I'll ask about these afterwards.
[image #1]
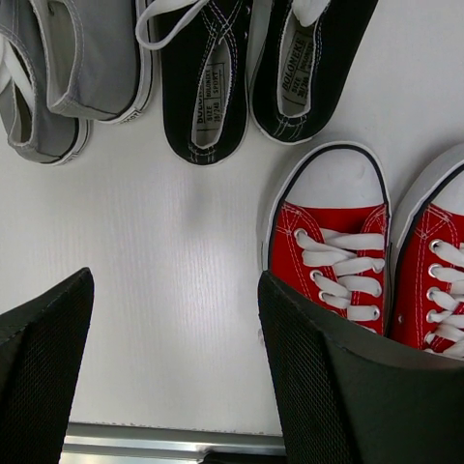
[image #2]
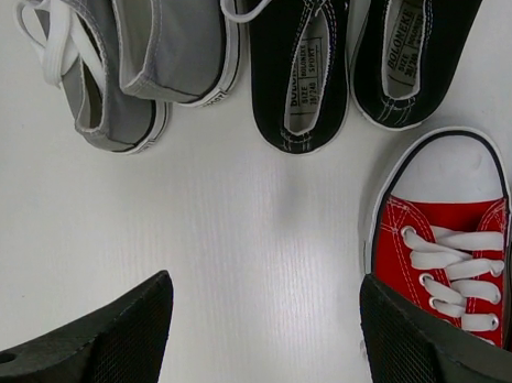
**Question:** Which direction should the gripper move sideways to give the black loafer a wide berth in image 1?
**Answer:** left

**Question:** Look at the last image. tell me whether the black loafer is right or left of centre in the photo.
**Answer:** right

